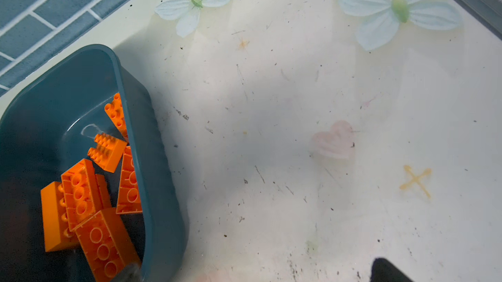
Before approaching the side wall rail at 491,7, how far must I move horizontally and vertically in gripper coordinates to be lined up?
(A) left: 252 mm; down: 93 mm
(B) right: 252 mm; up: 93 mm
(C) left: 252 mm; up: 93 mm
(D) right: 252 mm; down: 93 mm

B

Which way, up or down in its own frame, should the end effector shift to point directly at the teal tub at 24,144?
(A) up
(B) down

B

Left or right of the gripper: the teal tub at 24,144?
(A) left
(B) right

A

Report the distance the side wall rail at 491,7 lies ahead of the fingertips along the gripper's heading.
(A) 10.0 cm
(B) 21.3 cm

B

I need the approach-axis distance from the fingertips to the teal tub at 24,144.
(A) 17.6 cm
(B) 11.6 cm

A

